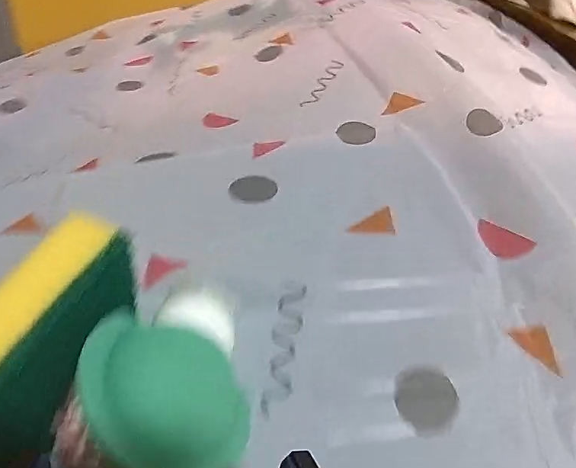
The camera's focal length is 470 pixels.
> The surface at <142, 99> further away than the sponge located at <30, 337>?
yes
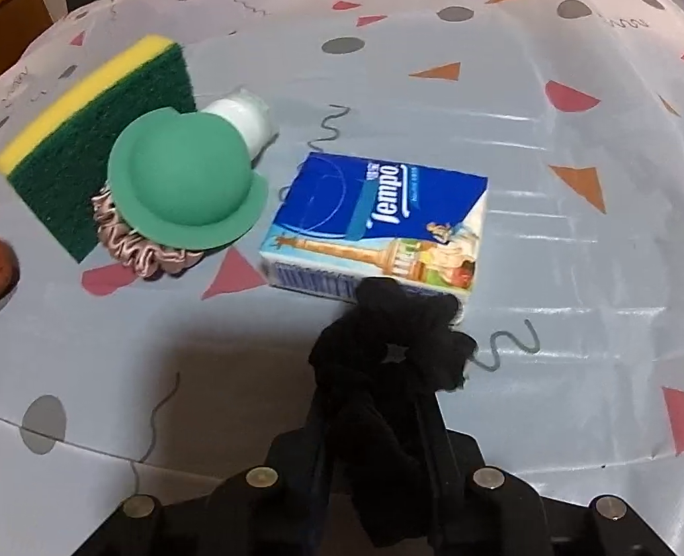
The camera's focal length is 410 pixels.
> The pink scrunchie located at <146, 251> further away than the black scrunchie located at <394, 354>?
yes
